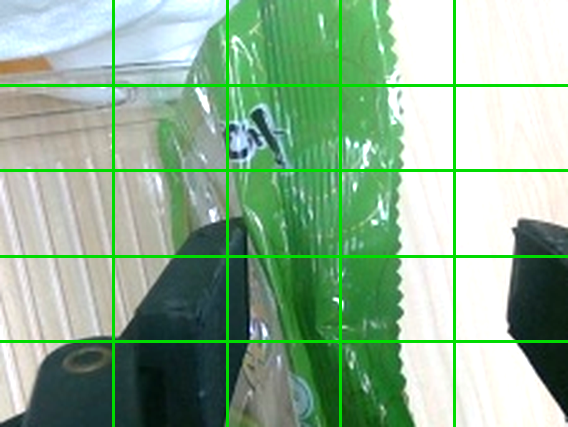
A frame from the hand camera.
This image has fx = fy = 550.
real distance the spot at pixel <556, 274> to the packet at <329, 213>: 1.4 inches.
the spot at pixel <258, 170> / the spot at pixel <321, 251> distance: 0.6 inches.
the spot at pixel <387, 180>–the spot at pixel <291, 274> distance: 0.8 inches.
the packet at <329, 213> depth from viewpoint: 3.1 inches.
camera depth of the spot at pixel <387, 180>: 3.1 inches.
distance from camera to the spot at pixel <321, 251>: 3.0 inches.
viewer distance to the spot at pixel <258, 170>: 3.1 inches.
